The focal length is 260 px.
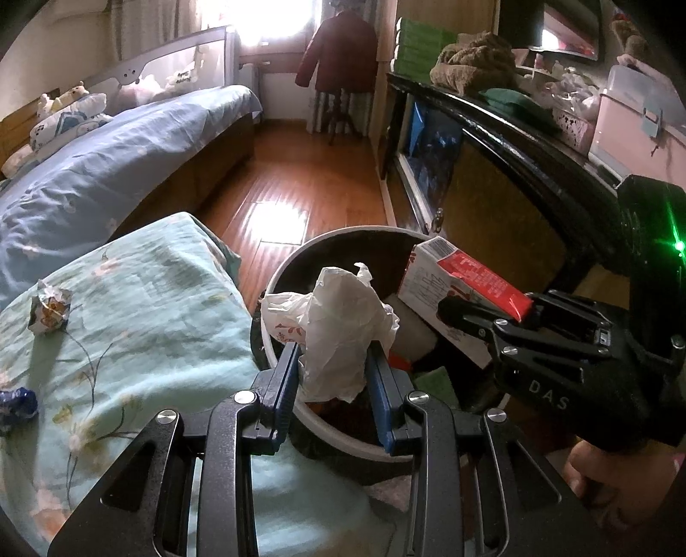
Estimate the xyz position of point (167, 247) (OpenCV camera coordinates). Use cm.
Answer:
(-17.4, -3.6, 24.3)

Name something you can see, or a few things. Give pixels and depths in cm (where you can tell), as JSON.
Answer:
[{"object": "crumpled white plastic bag", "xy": [338, 325], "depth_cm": 9.9}, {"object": "blue wrapper", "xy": [17, 404]}, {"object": "dark cabinet", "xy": [505, 171], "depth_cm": 27.5}, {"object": "carton", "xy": [454, 291], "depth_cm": 14.5}, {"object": "crumpled foil wrapper", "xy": [49, 309]}, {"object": "round dark trash bin", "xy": [300, 265], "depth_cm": 21.5}]

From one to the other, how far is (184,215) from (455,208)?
447 mm

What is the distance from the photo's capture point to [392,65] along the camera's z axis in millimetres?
983

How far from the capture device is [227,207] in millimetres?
1170

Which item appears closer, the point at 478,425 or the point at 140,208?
the point at 478,425

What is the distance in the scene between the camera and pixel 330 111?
1.89m

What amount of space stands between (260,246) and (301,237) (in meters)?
0.17

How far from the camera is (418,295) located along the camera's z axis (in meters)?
0.17

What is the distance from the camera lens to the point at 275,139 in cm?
188.0

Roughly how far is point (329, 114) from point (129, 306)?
7.311 ft

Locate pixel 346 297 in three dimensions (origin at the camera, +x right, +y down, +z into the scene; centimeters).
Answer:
(0.6, 0.6, 10.0)

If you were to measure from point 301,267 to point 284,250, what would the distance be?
809 mm

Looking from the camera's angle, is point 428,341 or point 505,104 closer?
point 428,341

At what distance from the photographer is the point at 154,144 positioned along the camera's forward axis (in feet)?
2.00

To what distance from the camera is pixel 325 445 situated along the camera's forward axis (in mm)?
140

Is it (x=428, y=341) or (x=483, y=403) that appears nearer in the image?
(x=483, y=403)

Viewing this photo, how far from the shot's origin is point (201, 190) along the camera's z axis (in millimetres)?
1032
